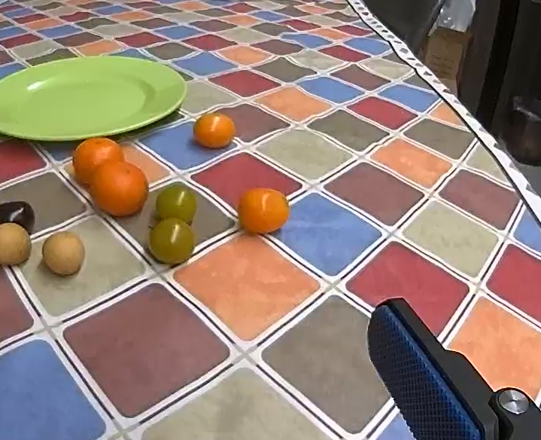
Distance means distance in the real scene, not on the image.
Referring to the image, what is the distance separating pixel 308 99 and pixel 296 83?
48mm

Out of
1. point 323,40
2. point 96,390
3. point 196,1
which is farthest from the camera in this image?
point 196,1

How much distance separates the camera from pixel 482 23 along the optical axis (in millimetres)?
1803

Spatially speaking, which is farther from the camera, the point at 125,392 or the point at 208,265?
the point at 208,265

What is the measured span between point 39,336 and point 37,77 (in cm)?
36.7

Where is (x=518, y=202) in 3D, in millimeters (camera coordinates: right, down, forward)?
(230, -9, 385)

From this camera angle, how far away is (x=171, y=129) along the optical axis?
425mm

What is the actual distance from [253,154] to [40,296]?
0.22m

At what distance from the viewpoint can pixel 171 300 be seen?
0.26 m

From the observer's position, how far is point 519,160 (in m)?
2.02

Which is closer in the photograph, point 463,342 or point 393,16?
point 463,342

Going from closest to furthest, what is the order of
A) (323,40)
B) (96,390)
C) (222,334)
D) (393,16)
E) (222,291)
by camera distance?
(96,390) < (222,334) < (222,291) < (323,40) < (393,16)

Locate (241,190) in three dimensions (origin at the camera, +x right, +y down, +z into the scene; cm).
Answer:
(-2.2, -2.3, 35.6)

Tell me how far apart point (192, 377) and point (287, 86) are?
1.328 feet

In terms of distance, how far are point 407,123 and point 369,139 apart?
7.0 cm

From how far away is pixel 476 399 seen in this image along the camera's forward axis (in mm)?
78

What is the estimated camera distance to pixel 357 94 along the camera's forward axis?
548mm

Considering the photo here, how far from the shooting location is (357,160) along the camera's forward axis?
1.357ft

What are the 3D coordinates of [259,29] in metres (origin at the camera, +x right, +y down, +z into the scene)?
(-0.011, -0.323, 0.751)

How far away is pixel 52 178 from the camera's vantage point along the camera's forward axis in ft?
1.11

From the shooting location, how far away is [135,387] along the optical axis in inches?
8.29

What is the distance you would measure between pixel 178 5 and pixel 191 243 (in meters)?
0.75
